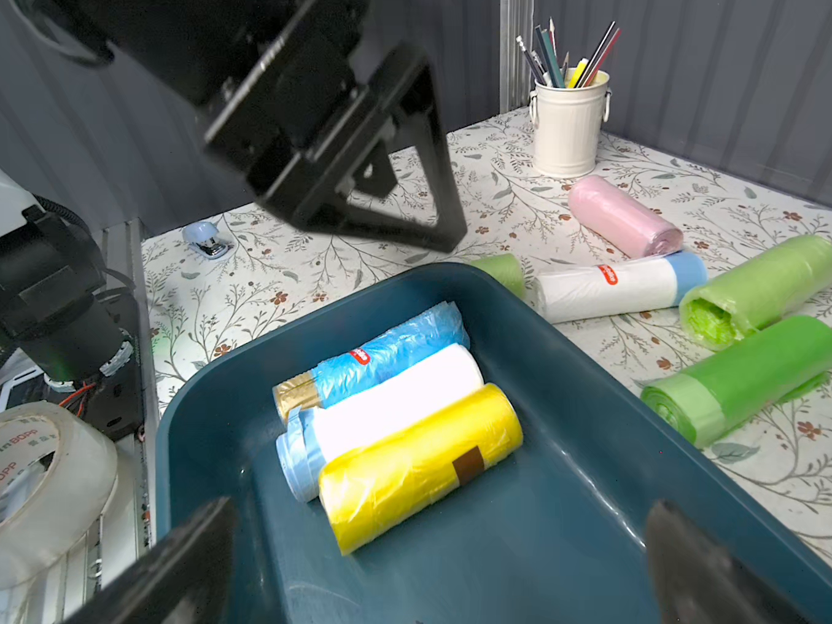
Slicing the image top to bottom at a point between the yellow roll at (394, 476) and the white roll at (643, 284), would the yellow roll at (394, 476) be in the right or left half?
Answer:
left
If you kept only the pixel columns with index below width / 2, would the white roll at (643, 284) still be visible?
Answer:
no
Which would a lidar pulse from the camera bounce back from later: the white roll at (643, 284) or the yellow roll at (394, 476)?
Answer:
the white roll
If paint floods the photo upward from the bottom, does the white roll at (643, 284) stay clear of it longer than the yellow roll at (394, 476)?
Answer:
yes
